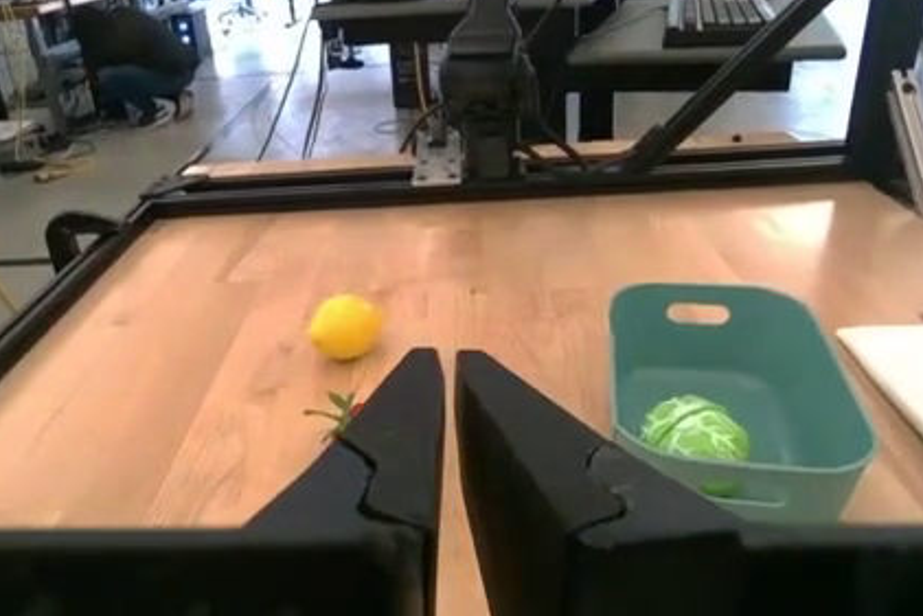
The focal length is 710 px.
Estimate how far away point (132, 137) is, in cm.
405.9
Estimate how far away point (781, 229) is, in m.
0.597
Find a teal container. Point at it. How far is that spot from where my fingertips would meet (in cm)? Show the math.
Where the fingertips would meet: pixel (453, 387), depth ≈ 11.0 cm
Teal container: pixel (755, 362), depth ≈ 40.4 cm
Forward = object depth − fingertip depth = 40.4 − 11.0 = 29.4 cm
Right of the fingertips ≈ 20.0 cm
Down from the fingertips ≈ 3.8 cm
Straight-line distance = √(forward² + right² + down²) = √(29.4² + 20.0² + 3.8²) = 35.8 cm
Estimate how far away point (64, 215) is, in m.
0.676
